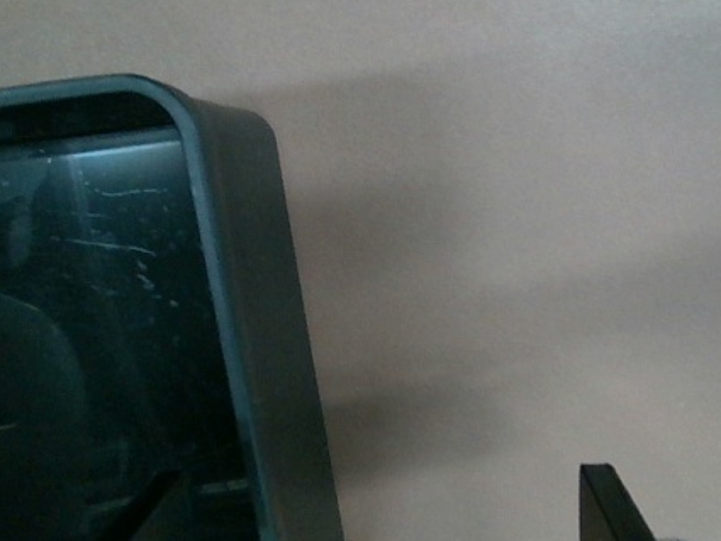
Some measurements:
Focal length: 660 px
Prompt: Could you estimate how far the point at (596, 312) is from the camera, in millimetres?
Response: approx. 234 millimetres

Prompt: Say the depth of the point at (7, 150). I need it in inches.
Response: approx. 9.2 inches

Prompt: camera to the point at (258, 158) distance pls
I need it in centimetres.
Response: approx. 19.3 centimetres

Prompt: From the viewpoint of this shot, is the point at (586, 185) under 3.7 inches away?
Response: no

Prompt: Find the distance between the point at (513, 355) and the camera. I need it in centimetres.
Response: approx. 24.2 centimetres

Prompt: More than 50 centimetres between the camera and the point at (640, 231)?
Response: no

